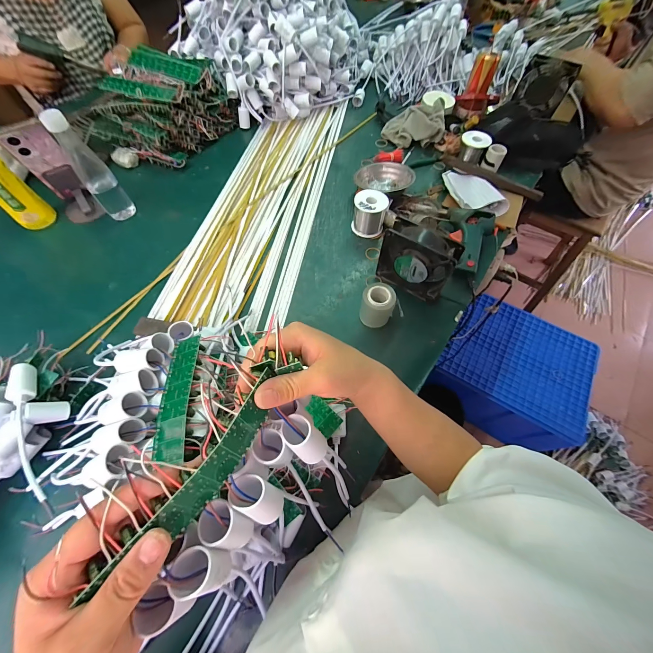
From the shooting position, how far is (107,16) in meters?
0.873

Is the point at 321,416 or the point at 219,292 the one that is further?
the point at 219,292

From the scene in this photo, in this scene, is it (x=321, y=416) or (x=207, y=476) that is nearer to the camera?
(x=207, y=476)

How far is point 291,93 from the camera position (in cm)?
74.7

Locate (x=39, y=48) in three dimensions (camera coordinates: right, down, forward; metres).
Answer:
(-0.749, -0.726, 0.737)

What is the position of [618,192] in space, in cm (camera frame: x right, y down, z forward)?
(90.8, -41.7, 87.8)

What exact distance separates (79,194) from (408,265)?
0.714m

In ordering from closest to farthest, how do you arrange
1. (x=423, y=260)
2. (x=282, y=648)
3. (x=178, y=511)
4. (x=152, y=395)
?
(x=178, y=511)
(x=282, y=648)
(x=152, y=395)
(x=423, y=260)

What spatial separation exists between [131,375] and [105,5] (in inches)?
49.36

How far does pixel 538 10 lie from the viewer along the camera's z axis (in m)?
1.092

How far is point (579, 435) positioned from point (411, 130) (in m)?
1.014

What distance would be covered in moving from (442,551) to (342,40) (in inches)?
41.79

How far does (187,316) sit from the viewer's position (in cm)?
49.4

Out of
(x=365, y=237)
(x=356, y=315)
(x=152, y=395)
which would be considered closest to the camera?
(x=152, y=395)

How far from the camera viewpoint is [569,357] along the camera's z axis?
38.95 inches

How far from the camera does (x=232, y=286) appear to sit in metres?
0.522

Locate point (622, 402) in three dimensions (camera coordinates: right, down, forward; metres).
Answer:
(1.240, 0.318, 1.182)

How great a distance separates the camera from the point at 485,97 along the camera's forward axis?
28.89 inches

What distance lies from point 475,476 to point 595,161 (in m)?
1.098

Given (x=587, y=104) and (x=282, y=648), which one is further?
(x=587, y=104)

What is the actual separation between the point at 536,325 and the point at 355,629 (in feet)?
3.776

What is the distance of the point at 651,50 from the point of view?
0.661 meters

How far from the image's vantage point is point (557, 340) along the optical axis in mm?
1023
